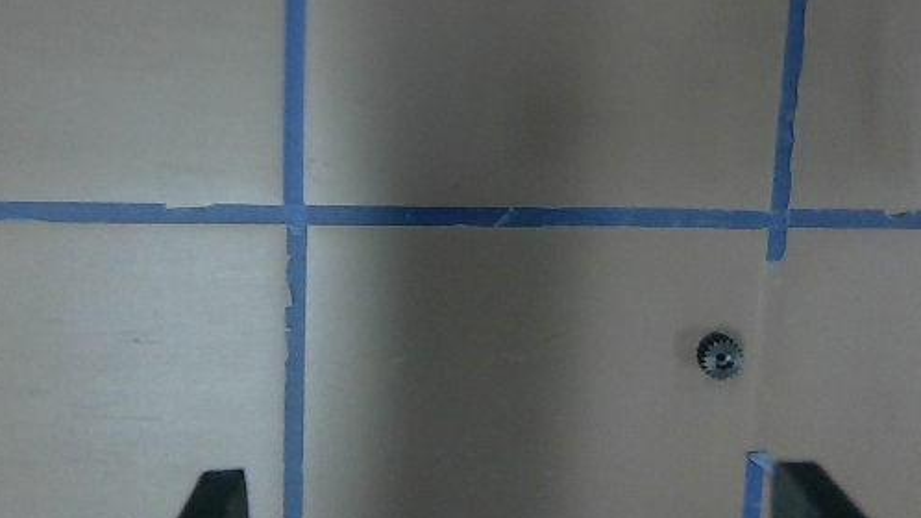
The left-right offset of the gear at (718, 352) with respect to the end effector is 0.127 metres to the right.
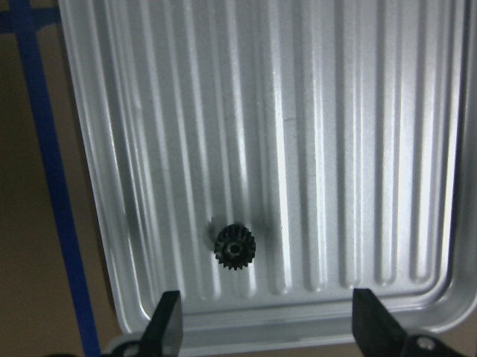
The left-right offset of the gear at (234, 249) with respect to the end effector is 0.015 metres to the left.
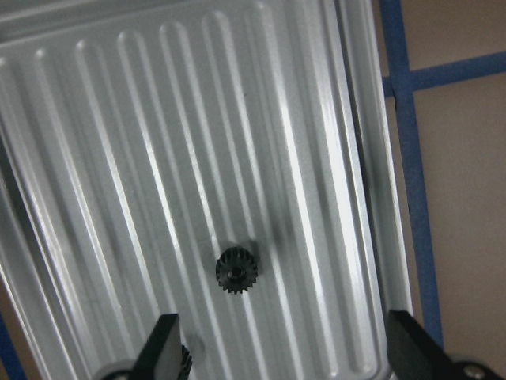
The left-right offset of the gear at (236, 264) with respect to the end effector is 0.021 metres to the left.
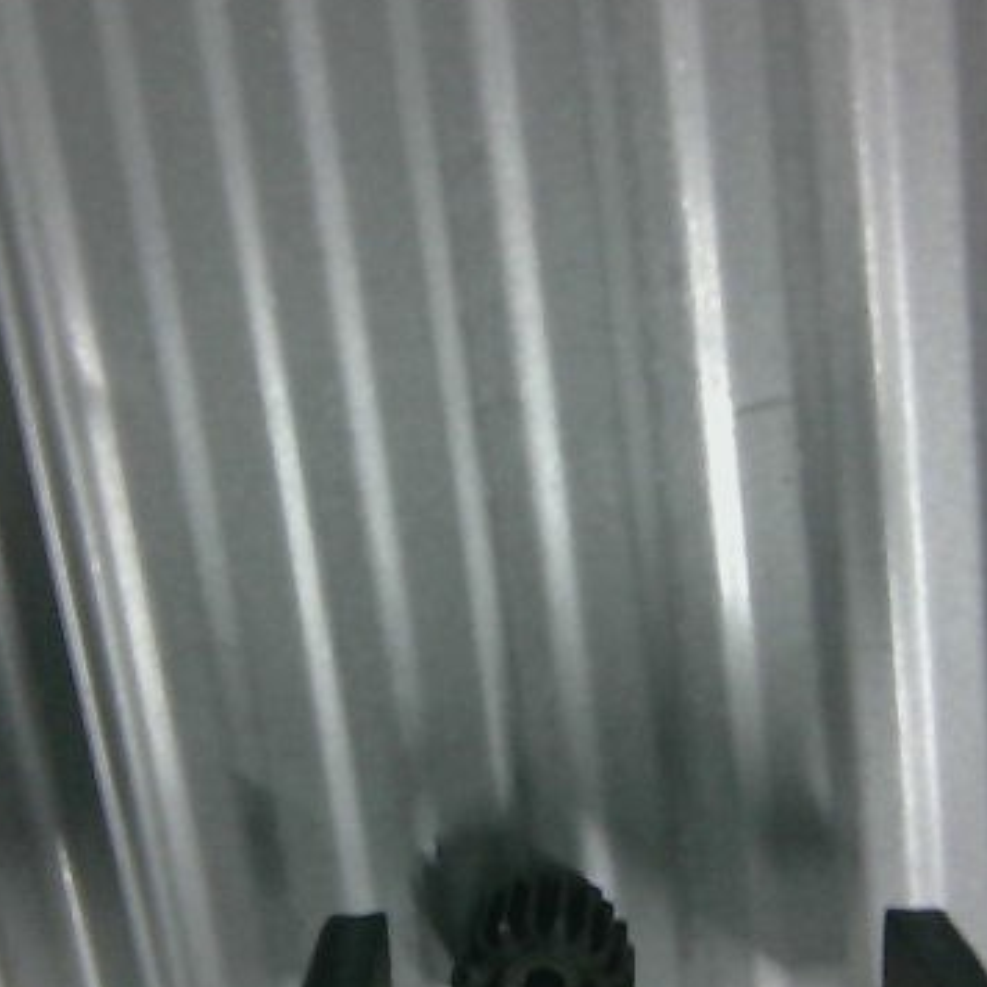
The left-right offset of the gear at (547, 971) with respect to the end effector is 0.011 metres to the left.
